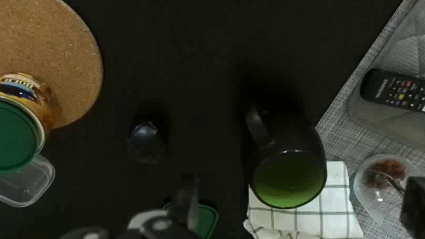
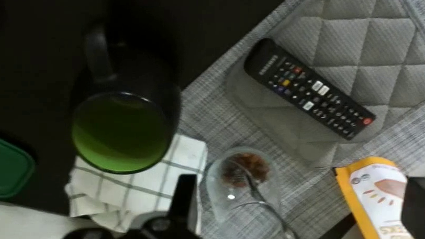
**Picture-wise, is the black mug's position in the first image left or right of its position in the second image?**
right

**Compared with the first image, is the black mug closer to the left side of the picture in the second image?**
yes

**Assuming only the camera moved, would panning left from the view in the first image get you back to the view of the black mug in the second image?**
no

